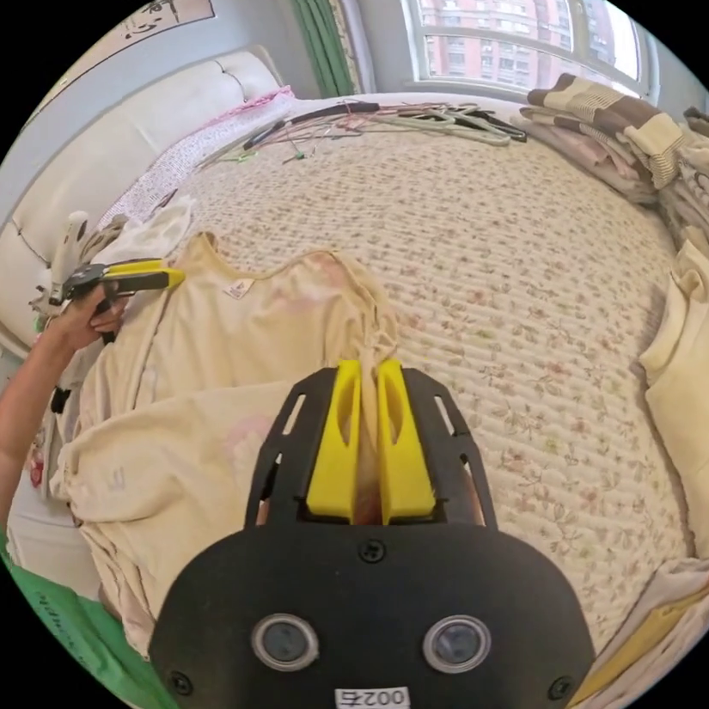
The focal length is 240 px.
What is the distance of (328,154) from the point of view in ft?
1.464

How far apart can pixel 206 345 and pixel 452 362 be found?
0.752 feet

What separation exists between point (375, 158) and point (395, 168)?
0.078 m

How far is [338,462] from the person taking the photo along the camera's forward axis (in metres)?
0.070

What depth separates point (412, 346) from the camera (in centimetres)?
18.4

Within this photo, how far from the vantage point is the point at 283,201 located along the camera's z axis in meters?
0.362

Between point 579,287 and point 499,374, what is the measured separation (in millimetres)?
142

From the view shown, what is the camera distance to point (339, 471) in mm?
68

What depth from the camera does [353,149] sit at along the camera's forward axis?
432 mm

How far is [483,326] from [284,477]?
178 millimetres

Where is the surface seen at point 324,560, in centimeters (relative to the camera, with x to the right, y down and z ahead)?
(-0.7, 4.4, 4.1)

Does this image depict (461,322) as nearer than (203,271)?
Yes

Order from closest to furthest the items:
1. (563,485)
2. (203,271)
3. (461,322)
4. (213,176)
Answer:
(563,485) → (461,322) → (203,271) → (213,176)

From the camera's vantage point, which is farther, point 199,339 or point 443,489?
point 199,339

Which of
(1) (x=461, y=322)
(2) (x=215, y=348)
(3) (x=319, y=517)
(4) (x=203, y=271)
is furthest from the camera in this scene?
(4) (x=203, y=271)

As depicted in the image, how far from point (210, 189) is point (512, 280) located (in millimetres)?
799

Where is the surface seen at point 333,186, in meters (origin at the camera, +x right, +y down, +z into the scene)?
(-0.040, -0.280, 0.348)

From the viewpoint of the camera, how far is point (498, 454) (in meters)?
0.130

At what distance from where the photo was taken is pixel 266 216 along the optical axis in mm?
347

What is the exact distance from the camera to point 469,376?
0.161 metres

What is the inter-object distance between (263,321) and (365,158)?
0.408 m

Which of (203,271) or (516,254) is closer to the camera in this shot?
(516,254)

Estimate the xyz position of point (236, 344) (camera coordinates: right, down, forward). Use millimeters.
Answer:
(-109, -10, 210)
